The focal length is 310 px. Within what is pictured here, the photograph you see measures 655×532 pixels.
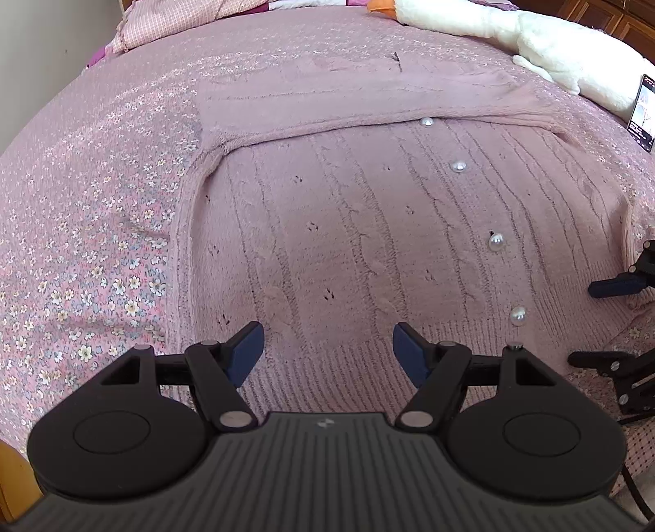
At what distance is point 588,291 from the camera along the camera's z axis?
0.18 meters

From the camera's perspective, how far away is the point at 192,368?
7.9 cm

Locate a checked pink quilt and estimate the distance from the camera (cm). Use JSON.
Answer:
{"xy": [172, 20], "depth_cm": 66.7}

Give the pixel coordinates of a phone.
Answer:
[643,114]

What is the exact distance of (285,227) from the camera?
0.667 ft

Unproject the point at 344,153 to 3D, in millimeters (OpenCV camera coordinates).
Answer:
(14, -86, 245)

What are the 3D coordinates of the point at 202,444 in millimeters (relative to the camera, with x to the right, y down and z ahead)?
(-25, 38, 50)

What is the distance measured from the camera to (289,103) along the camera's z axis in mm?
281

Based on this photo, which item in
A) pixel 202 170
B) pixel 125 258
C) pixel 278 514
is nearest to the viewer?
pixel 278 514

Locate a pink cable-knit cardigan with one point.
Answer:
(368, 228)

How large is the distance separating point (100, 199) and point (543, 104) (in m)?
0.53

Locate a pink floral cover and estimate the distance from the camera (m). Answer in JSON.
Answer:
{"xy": [82, 245], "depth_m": 0.199}

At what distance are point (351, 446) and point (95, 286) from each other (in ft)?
0.71

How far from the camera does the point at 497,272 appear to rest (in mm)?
189

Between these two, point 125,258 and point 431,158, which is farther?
point 431,158

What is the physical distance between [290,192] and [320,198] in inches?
0.91

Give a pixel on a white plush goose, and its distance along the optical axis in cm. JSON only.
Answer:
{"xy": [532, 37], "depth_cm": 39.7}

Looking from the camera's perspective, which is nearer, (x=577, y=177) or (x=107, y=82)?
(x=577, y=177)

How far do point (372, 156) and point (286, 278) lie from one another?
0.13 metres

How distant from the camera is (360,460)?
0.05m

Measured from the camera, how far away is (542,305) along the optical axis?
0.18m

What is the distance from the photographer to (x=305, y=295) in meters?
0.18
